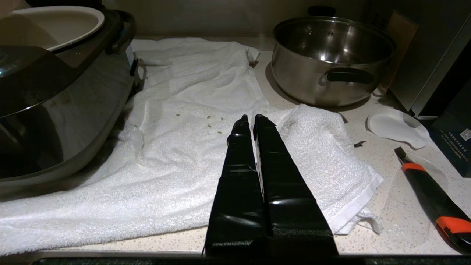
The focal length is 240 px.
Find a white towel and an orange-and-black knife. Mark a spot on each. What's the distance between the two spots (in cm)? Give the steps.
White towel: at (142, 196), depth ≈ 33.3 cm
Orange-and-black knife: at (443, 212), depth ≈ 31.3 cm
Offset across the image ≈ 41.2 cm
Depth offset = 33.3 - 31.3 = 2.0 cm
Straight-line distance = √(offset across the image² + depth offset²) = √(41.2² + 2.0²) = 41.2 cm
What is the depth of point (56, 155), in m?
0.295
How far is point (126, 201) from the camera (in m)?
0.325
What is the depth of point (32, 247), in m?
0.274
